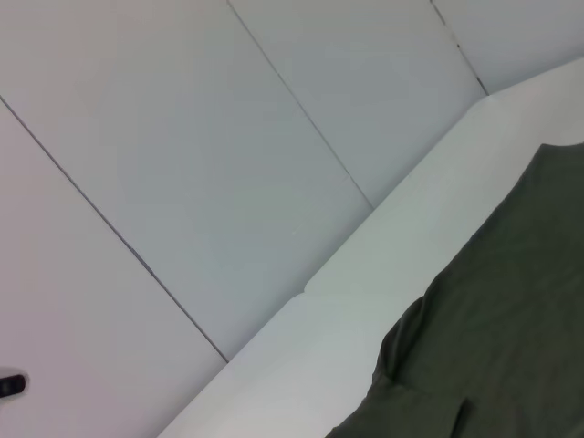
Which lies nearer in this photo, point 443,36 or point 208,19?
point 208,19

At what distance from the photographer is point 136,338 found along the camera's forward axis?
799mm

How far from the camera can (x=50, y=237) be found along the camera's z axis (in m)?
0.751

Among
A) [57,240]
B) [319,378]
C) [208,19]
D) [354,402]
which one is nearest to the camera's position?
[354,402]

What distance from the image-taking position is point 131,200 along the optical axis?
2.645ft

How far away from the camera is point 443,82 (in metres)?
1.105

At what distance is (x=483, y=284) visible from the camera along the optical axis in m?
0.565

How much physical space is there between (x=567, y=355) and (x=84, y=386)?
2.014ft

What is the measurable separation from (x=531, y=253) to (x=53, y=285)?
0.596 meters

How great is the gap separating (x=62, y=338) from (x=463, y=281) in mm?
526

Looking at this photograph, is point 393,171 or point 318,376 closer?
point 318,376

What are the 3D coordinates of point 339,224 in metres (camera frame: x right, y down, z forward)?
(0.076, 0.007, 0.976)

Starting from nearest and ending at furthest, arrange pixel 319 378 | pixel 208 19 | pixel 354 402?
1. pixel 354 402
2. pixel 319 378
3. pixel 208 19

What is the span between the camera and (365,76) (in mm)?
1017

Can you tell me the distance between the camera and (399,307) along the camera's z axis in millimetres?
641

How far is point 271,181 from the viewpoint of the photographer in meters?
0.917

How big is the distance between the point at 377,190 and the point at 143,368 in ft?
1.661

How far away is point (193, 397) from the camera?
831 mm

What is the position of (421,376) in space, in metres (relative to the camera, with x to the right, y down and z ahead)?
(0.112, 0.141, 0.503)

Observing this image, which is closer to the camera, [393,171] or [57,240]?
[57,240]

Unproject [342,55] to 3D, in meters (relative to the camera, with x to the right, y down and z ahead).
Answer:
(0.081, -0.297, 0.994)

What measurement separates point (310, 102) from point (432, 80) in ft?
0.936

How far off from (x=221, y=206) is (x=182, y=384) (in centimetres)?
27.5
